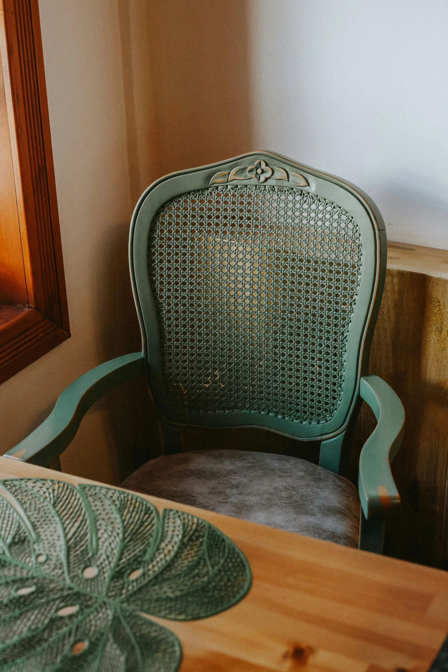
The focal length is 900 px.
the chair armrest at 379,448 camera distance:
1.54 metres
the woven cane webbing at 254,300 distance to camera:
1.84 metres
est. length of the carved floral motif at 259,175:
0.18 metres
